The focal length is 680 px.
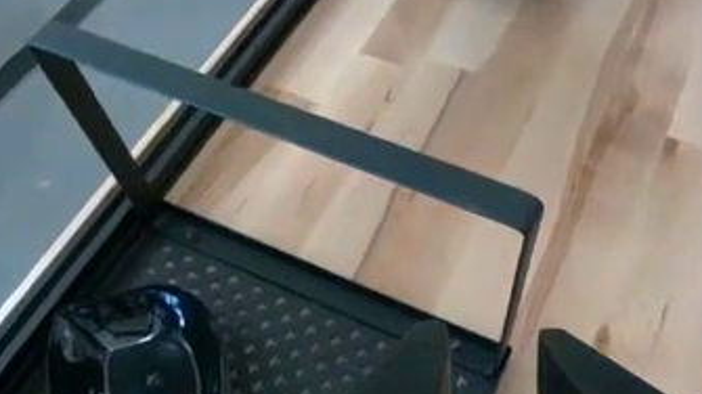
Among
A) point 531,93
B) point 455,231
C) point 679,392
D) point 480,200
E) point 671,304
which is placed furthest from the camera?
point 531,93

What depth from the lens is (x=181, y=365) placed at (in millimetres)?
343

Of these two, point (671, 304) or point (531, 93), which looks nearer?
point (671, 304)

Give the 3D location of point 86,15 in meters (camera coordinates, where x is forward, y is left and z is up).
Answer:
(1.850, 0.662, 0.458)

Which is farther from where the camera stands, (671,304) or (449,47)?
(449,47)

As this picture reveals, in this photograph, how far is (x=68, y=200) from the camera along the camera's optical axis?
1.527 m

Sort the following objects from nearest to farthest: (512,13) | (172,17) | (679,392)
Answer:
(679,392)
(512,13)
(172,17)

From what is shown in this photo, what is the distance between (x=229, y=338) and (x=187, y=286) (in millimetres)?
43

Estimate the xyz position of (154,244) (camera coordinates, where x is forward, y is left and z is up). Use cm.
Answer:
(41.8, 11.5, -2.9)

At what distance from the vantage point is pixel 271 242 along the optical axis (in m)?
0.414

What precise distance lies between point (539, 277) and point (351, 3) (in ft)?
0.853

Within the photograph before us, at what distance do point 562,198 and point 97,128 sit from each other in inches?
10.32

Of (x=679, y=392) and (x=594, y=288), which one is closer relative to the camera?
(x=679, y=392)

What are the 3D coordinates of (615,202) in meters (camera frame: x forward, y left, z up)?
(0.402, -0.163, -0.003)

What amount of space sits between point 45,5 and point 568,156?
1.791 m

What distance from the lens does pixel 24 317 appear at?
384mm

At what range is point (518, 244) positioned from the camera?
39.4cm

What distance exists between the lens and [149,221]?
0.421 metres

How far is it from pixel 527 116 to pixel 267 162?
0.567 feet

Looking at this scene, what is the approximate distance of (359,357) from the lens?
365 millimetres

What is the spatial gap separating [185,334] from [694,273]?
0.283 metres

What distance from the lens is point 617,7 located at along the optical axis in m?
0.492

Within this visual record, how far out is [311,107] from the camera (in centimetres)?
46.9
